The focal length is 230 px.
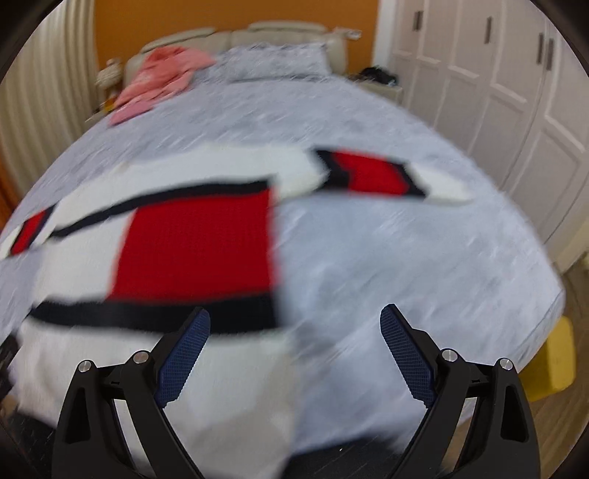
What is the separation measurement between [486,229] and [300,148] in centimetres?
41.3

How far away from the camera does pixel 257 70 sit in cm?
107.7

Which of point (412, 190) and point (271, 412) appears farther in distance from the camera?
point (412, 190)

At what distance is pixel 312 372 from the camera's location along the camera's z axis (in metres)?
0.180

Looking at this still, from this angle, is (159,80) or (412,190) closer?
(412,190)

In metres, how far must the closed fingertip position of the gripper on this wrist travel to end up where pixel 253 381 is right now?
0.091

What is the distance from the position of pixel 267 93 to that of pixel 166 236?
0.884 metres

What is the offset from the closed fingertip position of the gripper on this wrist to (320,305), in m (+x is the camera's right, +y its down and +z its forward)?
(0.024, 0.022, 0.097)

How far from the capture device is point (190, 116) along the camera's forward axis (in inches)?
24.94

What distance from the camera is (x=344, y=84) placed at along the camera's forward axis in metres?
1.125

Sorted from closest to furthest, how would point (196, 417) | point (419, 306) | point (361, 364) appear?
point (196, 417) < point (361, 364) < point (419, 306)

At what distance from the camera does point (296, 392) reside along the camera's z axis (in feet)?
0.542

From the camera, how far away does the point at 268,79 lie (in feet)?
3.629

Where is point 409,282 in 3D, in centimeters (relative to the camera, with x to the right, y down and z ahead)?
(13.5, 4.1, 24.5)

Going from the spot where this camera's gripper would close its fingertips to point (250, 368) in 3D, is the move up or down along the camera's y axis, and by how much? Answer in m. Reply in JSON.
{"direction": "down", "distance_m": 0.066}

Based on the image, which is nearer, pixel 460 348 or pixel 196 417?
pixel 196 417

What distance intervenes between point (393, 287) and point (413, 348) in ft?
0.577

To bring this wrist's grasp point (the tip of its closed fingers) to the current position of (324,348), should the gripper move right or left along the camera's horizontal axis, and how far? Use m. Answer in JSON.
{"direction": "right", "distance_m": 0.026}

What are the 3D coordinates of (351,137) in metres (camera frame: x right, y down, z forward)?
(0.138, -0.276, 0.511)

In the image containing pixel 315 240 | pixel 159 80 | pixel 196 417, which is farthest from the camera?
pixel 159 80

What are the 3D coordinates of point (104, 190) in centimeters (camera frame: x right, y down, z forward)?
(-41.2, -12.5, 35.3)

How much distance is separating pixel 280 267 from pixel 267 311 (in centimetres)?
6.0

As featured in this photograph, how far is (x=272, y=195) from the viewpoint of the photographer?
0.327 meters

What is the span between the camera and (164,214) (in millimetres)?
295

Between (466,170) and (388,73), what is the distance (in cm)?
187.4

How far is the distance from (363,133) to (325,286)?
0.477m

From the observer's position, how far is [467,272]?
257 mm
